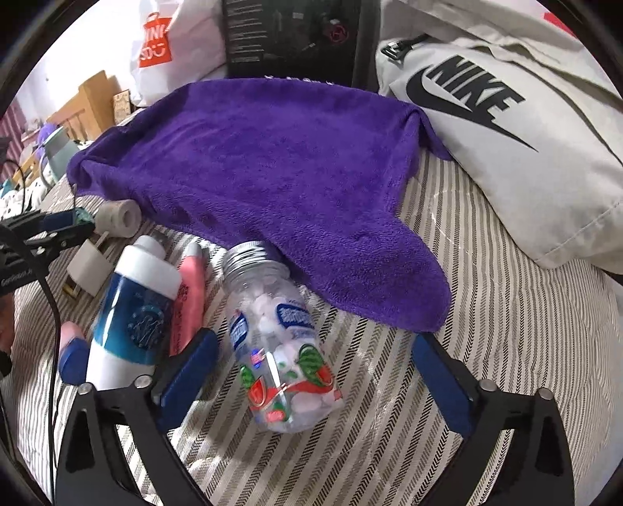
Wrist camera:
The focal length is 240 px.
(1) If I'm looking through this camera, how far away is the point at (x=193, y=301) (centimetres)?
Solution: 11.0 cm
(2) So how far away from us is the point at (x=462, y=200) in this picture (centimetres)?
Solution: 17.0 cm
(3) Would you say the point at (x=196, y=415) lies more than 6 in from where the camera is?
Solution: No
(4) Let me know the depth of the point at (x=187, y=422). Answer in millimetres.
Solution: 86 mm
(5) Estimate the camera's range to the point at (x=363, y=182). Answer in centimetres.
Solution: 16.7 cm
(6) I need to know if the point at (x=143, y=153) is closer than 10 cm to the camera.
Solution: No
